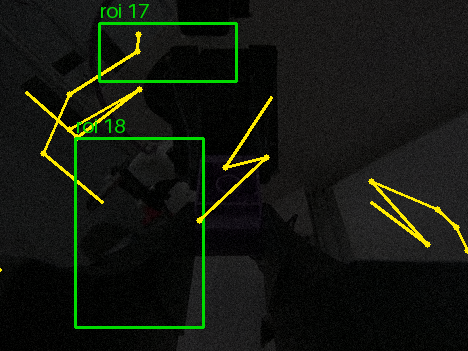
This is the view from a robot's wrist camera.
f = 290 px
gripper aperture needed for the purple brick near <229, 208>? It's about 3.1 centimeters across.
